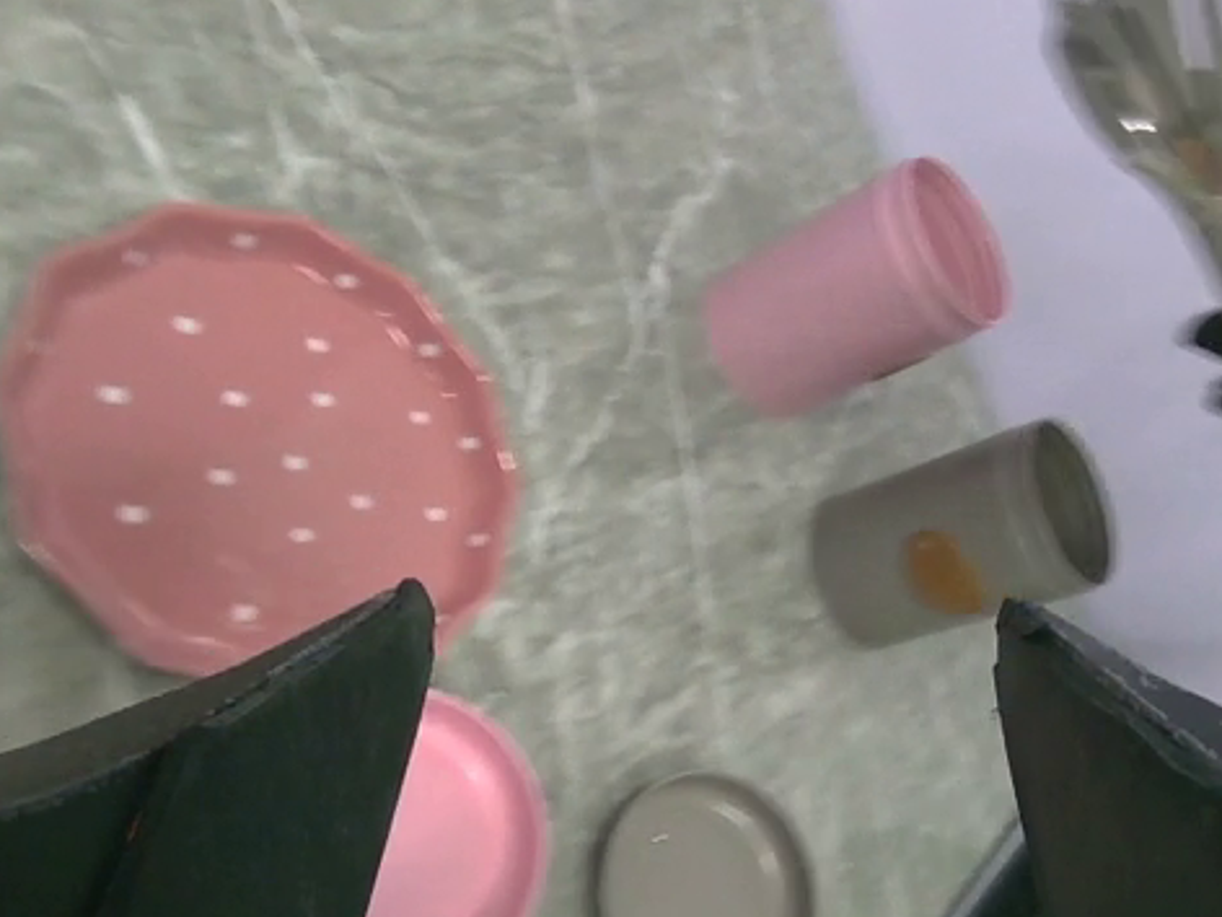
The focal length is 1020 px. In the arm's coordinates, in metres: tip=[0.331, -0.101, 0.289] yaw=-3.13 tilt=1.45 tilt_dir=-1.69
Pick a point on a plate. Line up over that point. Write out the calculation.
Plate: at (249, 426)
Spot straight below the gripper: (102, 843)
Error right in the picture ≈ 0.003 m
Error up in the picture ≈ 0.153 m
Picture right, in the arm's axes = (cos(yaw), sin(yaw)) = (cos(-3.13), sin(-3.13)) = (-1.000, -0.012)
Picture up, in the arm's axes = (-sin(yaw), cos(yaw)) = (0.012, -1.000)
Move = error right × picture right + error up × picture up = 0.003 × (-1.000, -0.012) + 0.153 × (0.012, -1.000) = (-0.001, -0.153) m
Goal = tip + move = (0.331, -0.101) + (-0.001, -0.153) = (0.330, -0.254) m
Length of the move = √((-0.001)² + (-0.153)²) = 0.153 m
Already lined up (within 0.02 m)? 0.153 ≥ 0.02, so no
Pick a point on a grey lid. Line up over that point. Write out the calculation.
Grey lid: at (705, 879)
Spot straight below the gripper: (102, 843)
Error right in the picture ≈ 0.259 m
Error up in the picture ≈ 0.019 m (measured parallel to the ground, though from here the point appears below the landing spot)
Picture right, in the arm's axes = (cos(yaw), sin(yaw)) = (cos(-3.13), sin(-3.13)) = (-1.000, -0.012)
Picture up, in the arm's axes = (-sin(yaw), cos(yaw)) = (0.012, -1.000)
Move = error right × picture right + error up × picture up = 0.259 × (-1.000, -0.012) + 0.019 × (0.012, -1.000) = (-0.259, -0.022) m
Goal = tip + move = (0.331, -0.101) + (-0.259, -0.022) = (0.072, -0.123) m
Length of the move = √((-0.259)² + (-0.022)²) = 0.260 m
Already lined up (within 0.02 m)? 0.260 ≥ 0.02, so no
